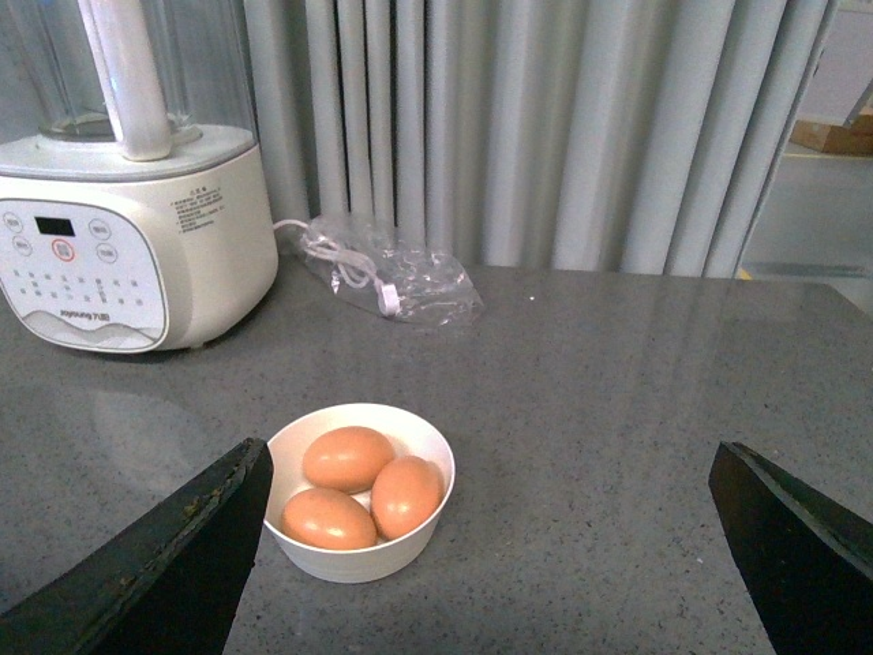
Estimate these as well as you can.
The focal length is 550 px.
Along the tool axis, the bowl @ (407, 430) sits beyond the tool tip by 0.209 m.
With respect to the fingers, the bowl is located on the left.
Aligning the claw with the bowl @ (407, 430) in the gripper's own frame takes 0.029 m to the left and 0.170 m down.
